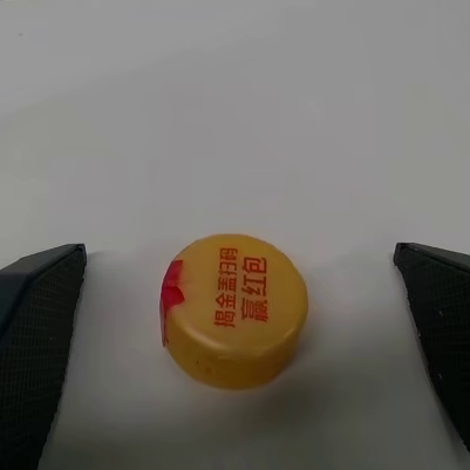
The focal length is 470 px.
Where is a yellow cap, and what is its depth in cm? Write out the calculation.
Position in the image: (235, 302)
Edges: (205, 383), (255, 240)
Apparent size = sqrt((255 - 205)**2 + (383 - 240)**2) = 151 px
Real size ~ 3.1 cm
Distance = focal length * real size / apparent size = 470 * 3.1 / 151 = 9.6 cm
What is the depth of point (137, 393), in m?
0.096
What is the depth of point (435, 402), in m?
0.093
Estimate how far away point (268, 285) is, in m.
0.093
